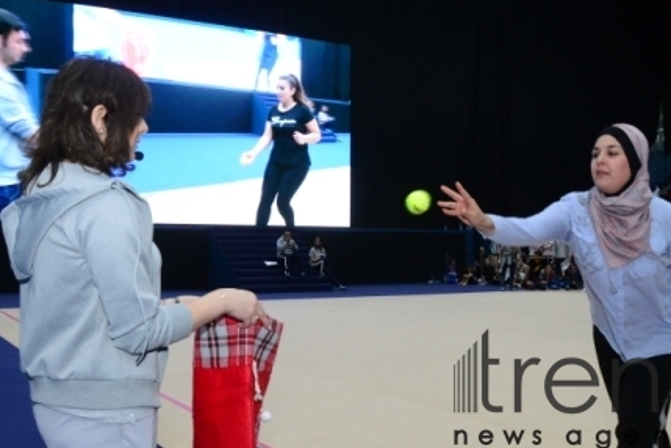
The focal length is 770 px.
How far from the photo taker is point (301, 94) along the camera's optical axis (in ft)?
53.9

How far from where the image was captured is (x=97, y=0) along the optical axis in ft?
51.6

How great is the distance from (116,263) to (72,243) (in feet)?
0.36

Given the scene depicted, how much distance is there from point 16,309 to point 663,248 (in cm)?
1074

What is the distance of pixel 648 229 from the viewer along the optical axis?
2.68 meters

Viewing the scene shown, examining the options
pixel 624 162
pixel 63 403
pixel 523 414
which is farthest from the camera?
pixel 523 414

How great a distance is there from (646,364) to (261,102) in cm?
1377

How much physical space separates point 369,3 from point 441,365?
14.0 m

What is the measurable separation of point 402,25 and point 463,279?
665 cm

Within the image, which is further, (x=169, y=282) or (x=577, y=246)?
(x=169, y=282)

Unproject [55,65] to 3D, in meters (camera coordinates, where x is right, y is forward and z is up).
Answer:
(-5.03, 14.05, 2.86)

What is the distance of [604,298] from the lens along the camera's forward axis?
2749mm

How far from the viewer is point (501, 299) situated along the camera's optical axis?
14294mm

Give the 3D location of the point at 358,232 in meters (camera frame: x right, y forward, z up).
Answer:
(0.58, 18.73, -0.21)

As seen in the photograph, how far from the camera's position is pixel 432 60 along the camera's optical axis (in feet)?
65.4

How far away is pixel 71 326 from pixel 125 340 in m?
0.13

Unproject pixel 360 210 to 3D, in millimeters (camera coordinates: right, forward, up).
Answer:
(617, 18632, 324)

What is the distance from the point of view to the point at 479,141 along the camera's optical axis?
20.6 m

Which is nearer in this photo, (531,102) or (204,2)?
(204,2)

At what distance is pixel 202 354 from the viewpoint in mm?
1707

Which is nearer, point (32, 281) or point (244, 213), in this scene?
point (32, 281)

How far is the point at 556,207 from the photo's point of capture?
289 cm

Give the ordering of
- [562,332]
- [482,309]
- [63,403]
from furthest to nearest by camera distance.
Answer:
1. [482,309]
2. [562,332]
3. [63,403]
